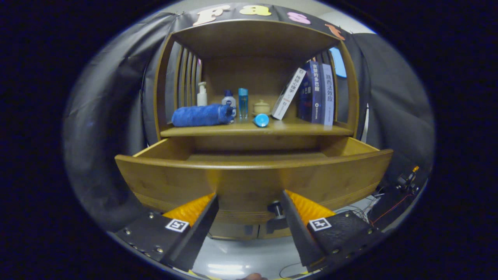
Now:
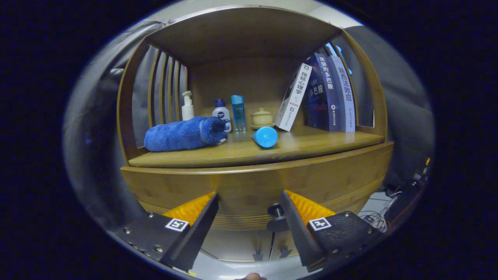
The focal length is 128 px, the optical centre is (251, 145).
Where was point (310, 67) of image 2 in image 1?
[304, 72]
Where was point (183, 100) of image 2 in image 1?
[198, 89]
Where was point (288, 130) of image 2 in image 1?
[279, 119]
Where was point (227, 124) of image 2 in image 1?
[233, 110]
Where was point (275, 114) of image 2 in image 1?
[272, 105]
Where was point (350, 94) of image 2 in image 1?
[332, 96]
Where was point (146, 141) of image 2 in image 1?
[174, 119]
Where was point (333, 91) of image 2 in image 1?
[318, 93]
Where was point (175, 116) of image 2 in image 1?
[191, 101]
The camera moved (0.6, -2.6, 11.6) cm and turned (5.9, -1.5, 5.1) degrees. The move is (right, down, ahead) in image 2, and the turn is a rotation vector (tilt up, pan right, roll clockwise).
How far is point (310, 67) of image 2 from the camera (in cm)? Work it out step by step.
Same point in image 1: (304, 72)
Lens distortion: too large to triangulate
Estimated depth: about 27.9 cm
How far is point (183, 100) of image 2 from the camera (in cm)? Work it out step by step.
Same point in image 1: (198, 89)
Lens distortion: too large to triangulate
Estimated depth: about 38.8 cm
